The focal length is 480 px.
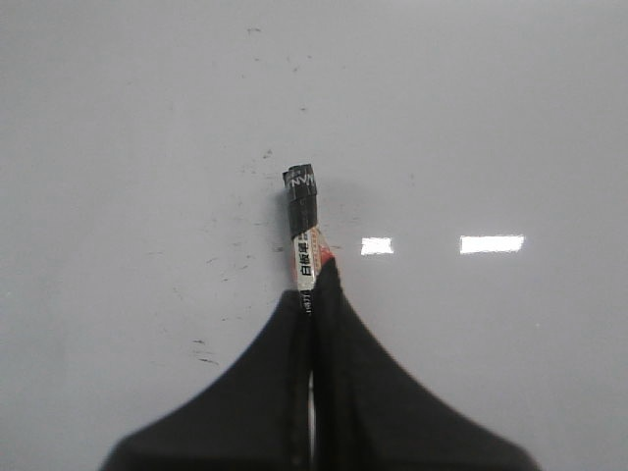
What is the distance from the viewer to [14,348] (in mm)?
326

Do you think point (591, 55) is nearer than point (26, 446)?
No

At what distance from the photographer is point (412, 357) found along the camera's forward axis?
320mm

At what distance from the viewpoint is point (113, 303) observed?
328 millimetres

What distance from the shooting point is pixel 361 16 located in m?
0.352

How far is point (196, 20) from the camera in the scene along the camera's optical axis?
35.5 centimetres

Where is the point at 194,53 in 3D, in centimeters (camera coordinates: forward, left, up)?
(35.2, 8.7, 11.7)

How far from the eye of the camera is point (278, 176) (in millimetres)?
337

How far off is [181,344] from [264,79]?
0.634 ft

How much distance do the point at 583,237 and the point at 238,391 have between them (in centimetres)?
32.0

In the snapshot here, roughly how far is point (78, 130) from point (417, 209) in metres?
0.247

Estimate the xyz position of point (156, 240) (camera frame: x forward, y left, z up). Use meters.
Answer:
(0.333, 0.109, -0.019)

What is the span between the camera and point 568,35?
0.348 metres

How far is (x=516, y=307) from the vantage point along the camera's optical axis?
32.2cm

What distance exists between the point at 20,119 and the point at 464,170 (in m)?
0.319

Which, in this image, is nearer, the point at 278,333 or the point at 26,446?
the point at 278,333

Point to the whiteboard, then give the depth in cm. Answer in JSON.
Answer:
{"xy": [119, 147], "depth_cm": 34.3}

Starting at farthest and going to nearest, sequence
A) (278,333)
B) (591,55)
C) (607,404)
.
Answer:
1. (591,55)
2. (607,404)
3. (278,333)

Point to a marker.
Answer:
[302, 221]
